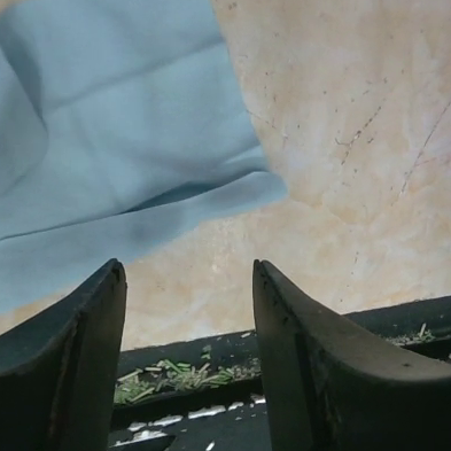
1. Would you say the light blue cloth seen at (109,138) is less than 11 centimeters from the gripper's fingertips? Answer yes or no.
yes
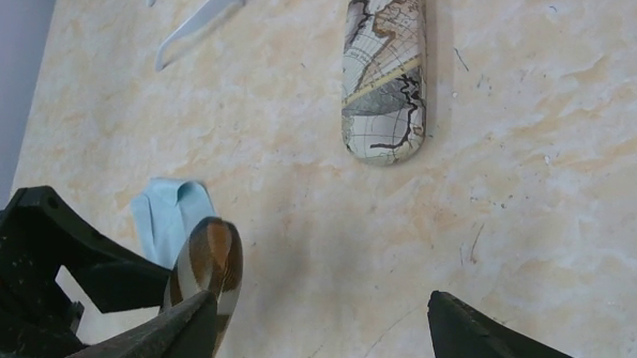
2. Would you say the light blue cloth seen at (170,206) is less than 79 centimeters from the gripper's fingertips? Answer yes or no.
yes
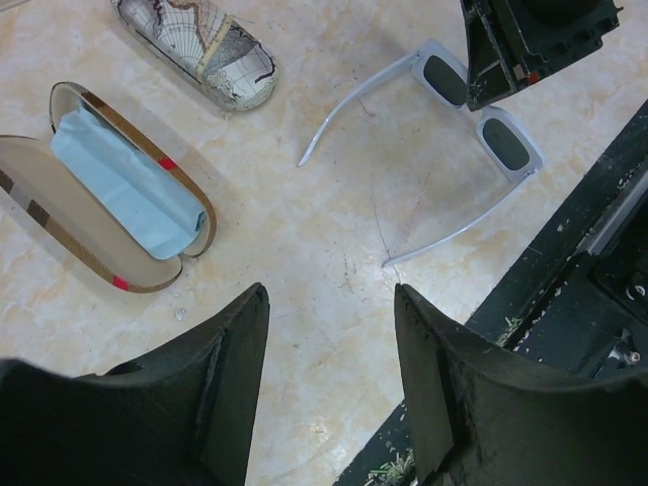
3. Would you say the light blue cloth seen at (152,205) is less than 10 centimeters from the gripper's fingertips? Answer yes or no.
no
